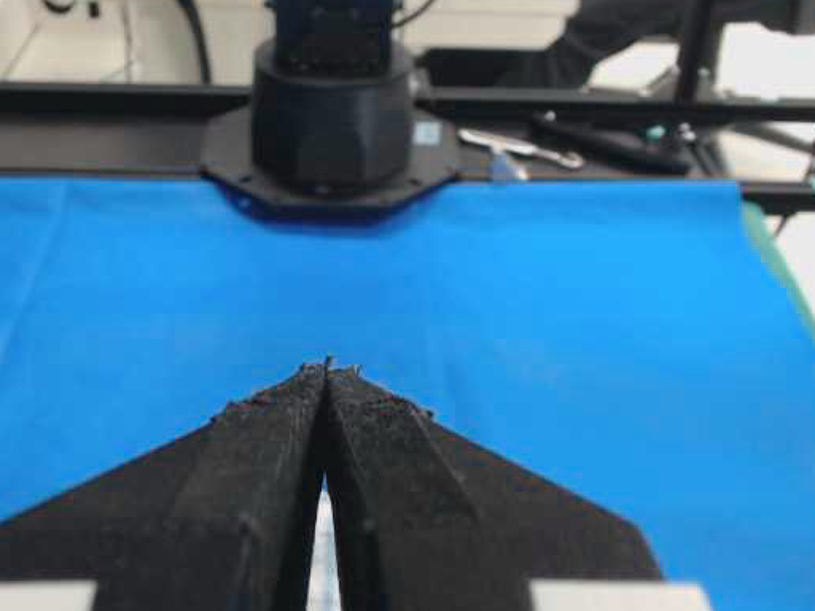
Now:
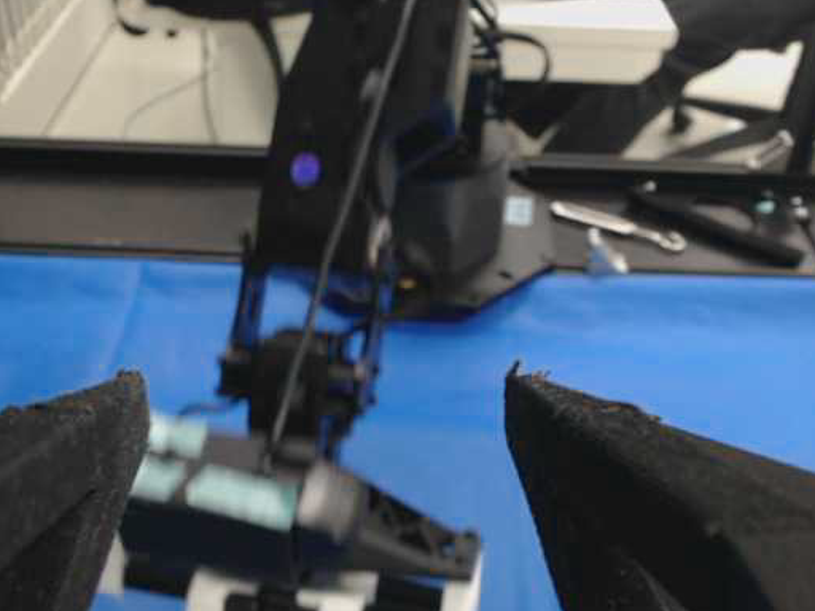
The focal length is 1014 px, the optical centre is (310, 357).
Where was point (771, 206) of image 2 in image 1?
[661, 130]
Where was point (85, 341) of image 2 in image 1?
[13, 248]
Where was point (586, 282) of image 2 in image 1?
[489, 189]
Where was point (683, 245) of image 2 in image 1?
[581, 163]
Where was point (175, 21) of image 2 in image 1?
out of view
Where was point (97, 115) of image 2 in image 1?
hidden
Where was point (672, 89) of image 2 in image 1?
[582, 71]
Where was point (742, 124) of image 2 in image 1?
hidden
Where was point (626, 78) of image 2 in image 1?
[536, 44]
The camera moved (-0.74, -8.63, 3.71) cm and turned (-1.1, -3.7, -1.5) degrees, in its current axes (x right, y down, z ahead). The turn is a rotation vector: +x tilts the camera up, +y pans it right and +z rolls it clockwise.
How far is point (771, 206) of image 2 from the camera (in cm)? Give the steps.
Match in image 1: (661, 130)
Lens distortion: small
Corrected for the turn = (661, 130) rotated by (1.1, 3.7, 1.5) degrees = (744, 114)
Shift in y = 114 − 206 = -92 px
Pixels from centre = 114 − 357 = -243 px
Depth = (focal length × move down − pixels from centre × move ahead) ÷ shift = (1014 × (-8.63) − (-243) × 3.71) ÷ (-92) = (-8750.82 − (-901.53)) ÷ (-92) = -7849.29 ÷ (-92) = 85.3 cm
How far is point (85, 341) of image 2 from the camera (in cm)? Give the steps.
Match in image 1: (13, 248)
Lens distortion: small
Corrected for the turn = (13, 248) rotated by (1.1, 3.7, 1.5) degrees = (85, 223)
Shift in y = 223 − 341 = -118 px
Pixels from centre = 223 − 357 = -134 px
Depth = (focal length × move down − pixels from centre × move ahead) ÷ shift = (1014 × (-8.63) − (-134) × 3.71) ÷ (-118) = (-8750.82 − (-497.14)) ÷ (-118) = -8253.68 ÷ (-118) = 69.9 cm
